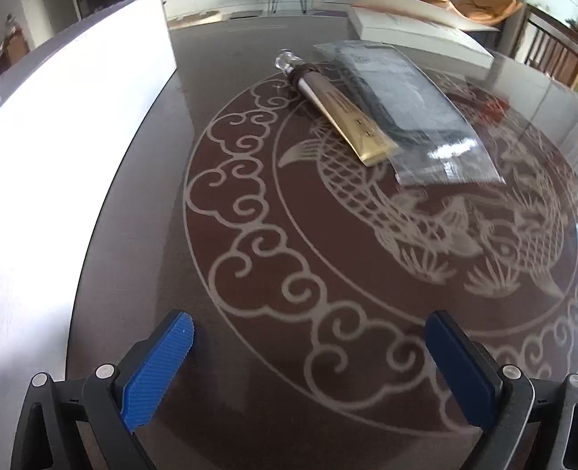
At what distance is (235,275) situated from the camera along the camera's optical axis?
0.423 ft

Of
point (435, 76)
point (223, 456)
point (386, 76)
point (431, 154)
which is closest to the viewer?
point (223, 456)

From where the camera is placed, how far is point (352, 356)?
10.8 centimetres

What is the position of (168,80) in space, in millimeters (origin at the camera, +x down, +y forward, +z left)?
(-161, 237, 129)

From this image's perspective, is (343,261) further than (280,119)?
No

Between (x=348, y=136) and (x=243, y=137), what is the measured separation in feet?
0.23

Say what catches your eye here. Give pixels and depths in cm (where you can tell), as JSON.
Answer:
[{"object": "white board", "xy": [45, 156]}, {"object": "dark round table", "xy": [243, 272], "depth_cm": 12.9}, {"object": "white box", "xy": [417, 30], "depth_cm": 26.8}, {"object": "clear cap", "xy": [285, 60]}]

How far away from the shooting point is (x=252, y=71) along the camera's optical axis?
0.23 m

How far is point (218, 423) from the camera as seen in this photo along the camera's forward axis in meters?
0.10

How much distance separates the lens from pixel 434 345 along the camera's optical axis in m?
0.10

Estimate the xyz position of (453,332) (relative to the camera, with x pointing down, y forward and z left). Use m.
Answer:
(0.036, 0.084, -0.060)

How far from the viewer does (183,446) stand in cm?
8.8

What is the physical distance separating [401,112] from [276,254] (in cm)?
14.0

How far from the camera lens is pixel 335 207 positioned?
0.482ft

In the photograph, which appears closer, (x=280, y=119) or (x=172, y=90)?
(x=280, y=119)

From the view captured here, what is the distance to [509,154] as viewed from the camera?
0.18 meters

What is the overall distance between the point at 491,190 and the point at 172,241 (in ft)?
0.68

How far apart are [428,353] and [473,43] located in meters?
0.45
